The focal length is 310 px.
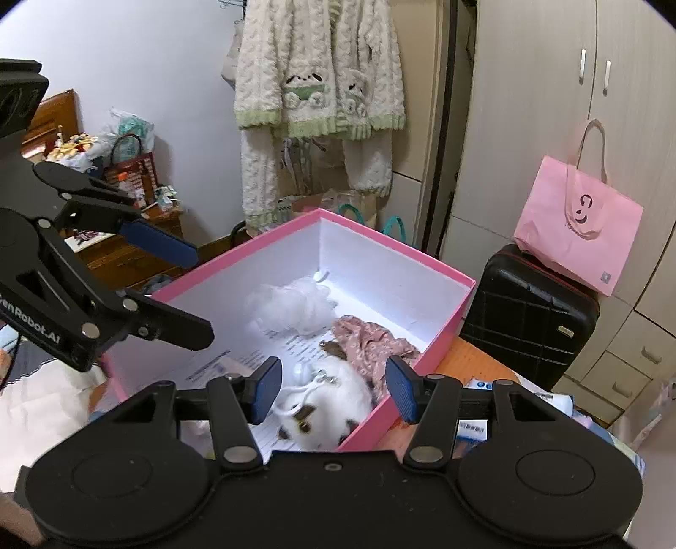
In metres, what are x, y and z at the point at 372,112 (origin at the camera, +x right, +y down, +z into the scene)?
(0.130, -0.591, 0.902)

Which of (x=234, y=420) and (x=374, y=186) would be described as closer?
(x=234, y=420)

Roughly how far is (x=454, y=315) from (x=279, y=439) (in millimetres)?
189

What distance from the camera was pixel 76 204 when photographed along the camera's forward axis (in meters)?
0.130

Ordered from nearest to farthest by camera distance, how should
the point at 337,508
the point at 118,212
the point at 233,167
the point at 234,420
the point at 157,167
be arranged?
the point at 337,508
the point at 234,420
the point at 118,212
the point at 157,167
the point at 233,167

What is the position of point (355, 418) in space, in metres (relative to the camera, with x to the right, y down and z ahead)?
(0.017, 0.095, 0.225)

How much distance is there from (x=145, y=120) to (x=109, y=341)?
1264 millimetres

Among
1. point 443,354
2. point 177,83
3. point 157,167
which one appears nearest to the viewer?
point 443,354

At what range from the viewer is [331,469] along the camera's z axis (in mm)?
54

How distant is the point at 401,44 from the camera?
815 mm

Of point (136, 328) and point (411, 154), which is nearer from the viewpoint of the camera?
point (136, 328)

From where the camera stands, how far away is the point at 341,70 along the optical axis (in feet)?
2.544

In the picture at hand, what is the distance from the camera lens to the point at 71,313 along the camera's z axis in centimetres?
8.3

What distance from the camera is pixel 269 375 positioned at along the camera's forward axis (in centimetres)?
12.2

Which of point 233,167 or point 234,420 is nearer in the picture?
point 234,420

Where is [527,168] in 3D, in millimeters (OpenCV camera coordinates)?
(550, -353, 716)

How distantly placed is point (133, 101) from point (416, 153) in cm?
116.0

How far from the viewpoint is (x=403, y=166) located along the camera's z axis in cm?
112.5

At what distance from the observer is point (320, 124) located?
817mm

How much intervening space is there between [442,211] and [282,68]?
0.820 meters

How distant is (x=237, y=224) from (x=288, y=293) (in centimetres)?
139.5

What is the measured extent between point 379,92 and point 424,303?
0.840 meters

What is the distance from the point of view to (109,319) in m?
0.101
